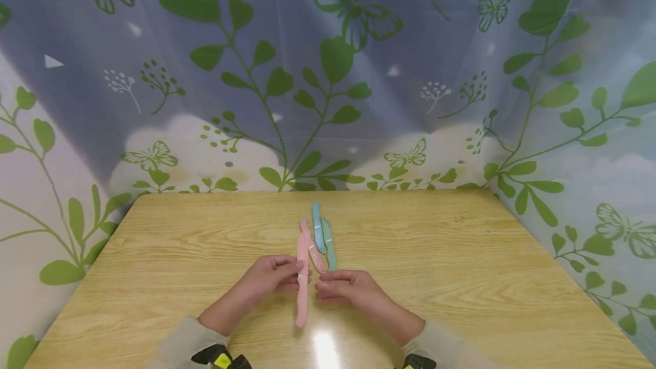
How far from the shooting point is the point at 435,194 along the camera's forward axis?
76.0cm

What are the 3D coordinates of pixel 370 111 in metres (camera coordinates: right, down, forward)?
(0.086, -0.166, 0.527)

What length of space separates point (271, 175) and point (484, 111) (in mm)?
519

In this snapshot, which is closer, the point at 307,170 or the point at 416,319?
the point at 416,319

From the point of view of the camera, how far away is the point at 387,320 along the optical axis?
1.248ft

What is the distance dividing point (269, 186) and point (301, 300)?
14.24 inches

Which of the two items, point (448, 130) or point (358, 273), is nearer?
point (358, 273)

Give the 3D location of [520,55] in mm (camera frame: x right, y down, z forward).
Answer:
(377, -280, 505)

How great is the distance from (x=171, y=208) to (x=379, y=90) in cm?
57.7

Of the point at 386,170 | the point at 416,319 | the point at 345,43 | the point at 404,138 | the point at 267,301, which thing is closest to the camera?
the point at 416,319

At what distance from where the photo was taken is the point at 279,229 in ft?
2.022

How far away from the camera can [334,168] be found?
657 millimetres

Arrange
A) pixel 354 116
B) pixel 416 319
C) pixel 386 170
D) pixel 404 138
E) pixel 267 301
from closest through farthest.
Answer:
pixel 416 319
pixel 267 301
pixel 354 116
pixel 404 138
pixel 386 170

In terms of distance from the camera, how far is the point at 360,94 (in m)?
0.498

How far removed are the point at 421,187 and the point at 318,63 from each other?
492 millimetres

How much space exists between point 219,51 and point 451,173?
63.6 centimetres

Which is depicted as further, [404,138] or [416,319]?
[404,138]

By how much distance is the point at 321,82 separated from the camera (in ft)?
1.550

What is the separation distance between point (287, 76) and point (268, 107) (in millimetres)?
77

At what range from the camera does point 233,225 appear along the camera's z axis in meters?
0.615

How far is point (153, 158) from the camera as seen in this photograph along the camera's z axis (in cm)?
60.8

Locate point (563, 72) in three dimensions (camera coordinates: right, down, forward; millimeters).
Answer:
(447, -237, 490)

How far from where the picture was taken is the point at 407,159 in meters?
0.639
